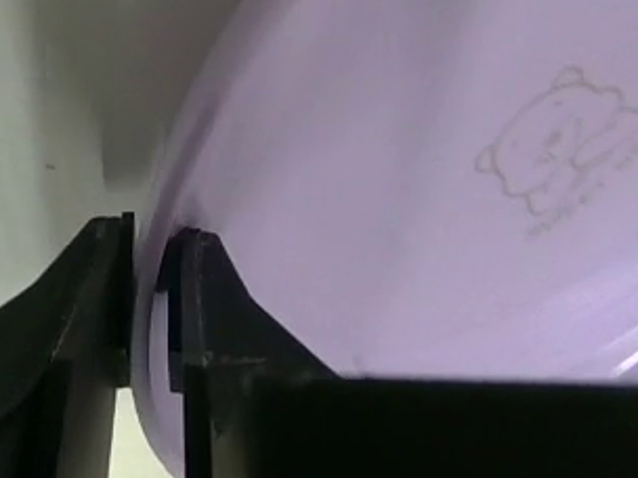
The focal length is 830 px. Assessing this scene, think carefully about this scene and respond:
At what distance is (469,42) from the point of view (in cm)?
15.1

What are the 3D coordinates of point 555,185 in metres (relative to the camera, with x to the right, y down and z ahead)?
(0.050, -0.012, 0.187)

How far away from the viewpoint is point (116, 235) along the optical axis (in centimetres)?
13.6

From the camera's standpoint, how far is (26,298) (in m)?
0.103

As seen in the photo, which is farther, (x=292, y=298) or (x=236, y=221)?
(x=292, y=298)

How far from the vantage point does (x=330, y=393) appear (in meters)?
0.035

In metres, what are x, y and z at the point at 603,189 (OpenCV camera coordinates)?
(0.062, -0.011, 0.194)

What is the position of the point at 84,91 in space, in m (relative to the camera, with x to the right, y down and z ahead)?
(-0.040, -0.025, 0.134)

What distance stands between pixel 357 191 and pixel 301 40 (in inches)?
1.55

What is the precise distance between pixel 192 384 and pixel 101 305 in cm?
3.7

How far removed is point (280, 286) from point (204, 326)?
8.0 centimetres

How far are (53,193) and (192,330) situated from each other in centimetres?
6.3

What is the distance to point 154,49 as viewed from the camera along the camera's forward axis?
13.4cm

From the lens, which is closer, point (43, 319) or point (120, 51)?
point (43, 319)

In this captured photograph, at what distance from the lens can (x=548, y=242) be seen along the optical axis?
201 mm

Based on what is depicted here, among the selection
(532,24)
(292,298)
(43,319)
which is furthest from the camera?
(292,298)

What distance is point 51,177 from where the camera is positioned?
0.144 metres

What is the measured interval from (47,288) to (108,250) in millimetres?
21

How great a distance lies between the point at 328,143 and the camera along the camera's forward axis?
15.5 cm

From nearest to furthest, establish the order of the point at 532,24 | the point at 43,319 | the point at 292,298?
the point at 43,319, the point at 532,24, the point at 292,298

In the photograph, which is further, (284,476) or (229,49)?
(229,49)

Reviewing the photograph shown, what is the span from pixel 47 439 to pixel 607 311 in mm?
181

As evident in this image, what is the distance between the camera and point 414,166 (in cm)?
16.8
